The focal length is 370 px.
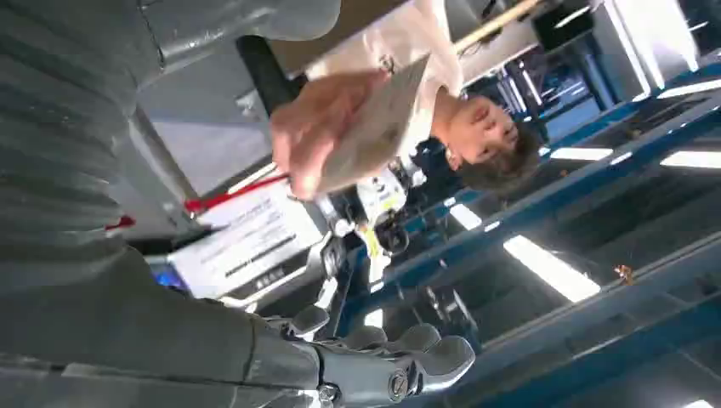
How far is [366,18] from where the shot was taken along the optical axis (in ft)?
0.939

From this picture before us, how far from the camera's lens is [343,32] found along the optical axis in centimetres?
28.9

